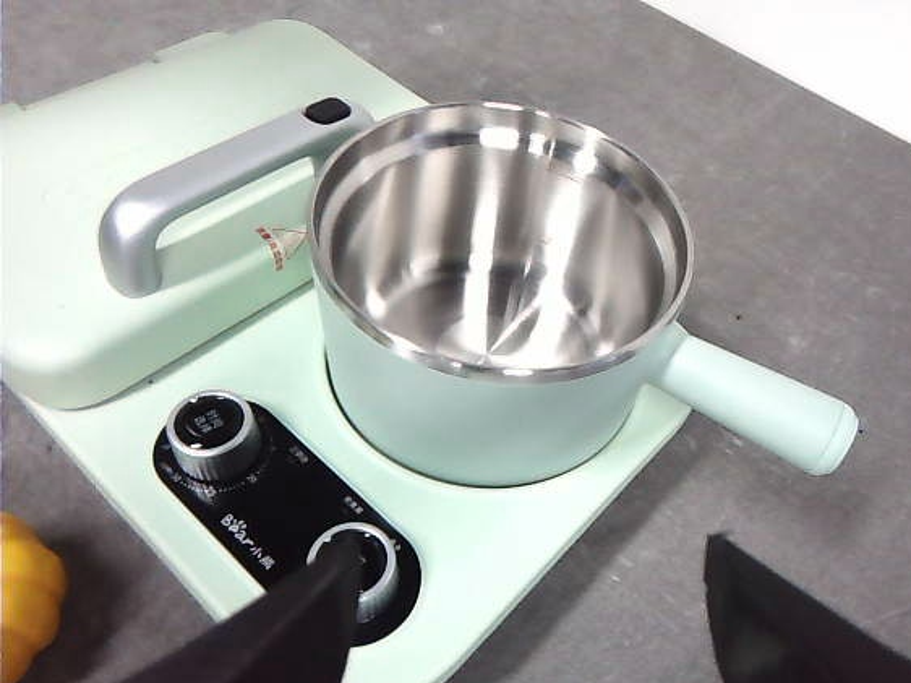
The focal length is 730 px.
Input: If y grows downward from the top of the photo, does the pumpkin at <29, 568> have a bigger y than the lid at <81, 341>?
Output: yes
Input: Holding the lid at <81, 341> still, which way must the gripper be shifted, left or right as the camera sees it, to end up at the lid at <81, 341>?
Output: left
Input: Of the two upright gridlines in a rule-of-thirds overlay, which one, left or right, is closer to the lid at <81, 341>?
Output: left
